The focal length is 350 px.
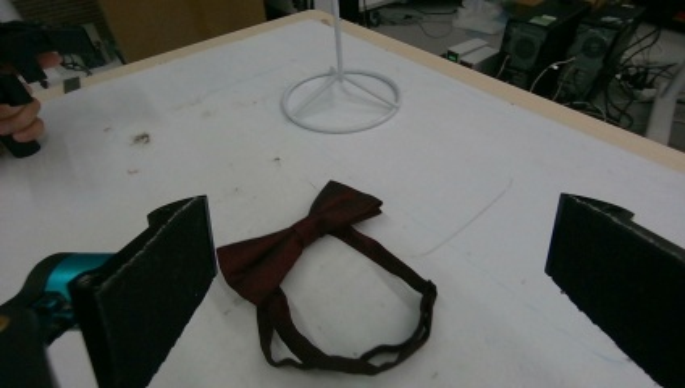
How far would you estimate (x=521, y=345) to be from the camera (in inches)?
7.86

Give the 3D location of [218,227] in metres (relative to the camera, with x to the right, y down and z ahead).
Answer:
(-0.097, 0.026, 0.276)

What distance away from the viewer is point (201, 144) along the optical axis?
1.171 ft

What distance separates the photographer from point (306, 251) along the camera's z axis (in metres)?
0.255

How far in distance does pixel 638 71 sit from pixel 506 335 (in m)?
1.989

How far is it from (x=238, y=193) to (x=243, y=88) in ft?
0.635

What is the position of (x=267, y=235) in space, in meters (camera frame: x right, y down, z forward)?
(-0.051, 0.028, 0.242)

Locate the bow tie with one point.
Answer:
[299, 235]

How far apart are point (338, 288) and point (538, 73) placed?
1586mm

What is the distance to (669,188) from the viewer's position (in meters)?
0.278

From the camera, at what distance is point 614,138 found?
358mm

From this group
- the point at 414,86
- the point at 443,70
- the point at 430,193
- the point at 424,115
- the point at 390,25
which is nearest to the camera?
the point at 430,193

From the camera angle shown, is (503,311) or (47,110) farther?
(47,110)

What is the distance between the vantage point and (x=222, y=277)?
0.242 meters

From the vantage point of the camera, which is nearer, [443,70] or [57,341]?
[57,341]

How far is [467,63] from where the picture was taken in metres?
1.601

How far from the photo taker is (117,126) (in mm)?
391
